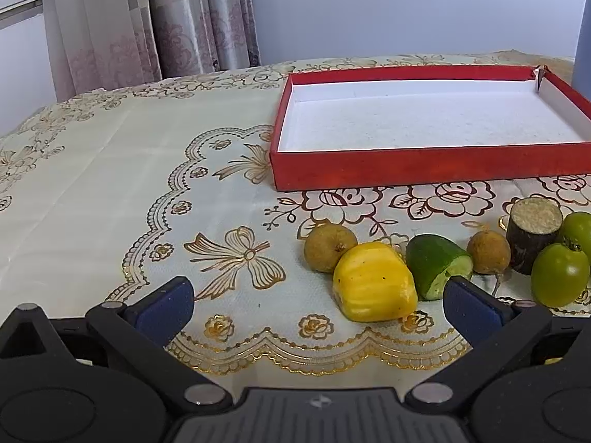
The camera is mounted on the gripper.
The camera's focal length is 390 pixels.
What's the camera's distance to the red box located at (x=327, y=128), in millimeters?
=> Close to 377 mm.
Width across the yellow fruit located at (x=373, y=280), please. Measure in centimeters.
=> About 4 cm, judging by the image.
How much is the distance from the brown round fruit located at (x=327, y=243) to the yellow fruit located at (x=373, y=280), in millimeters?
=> Close to 37 mm.
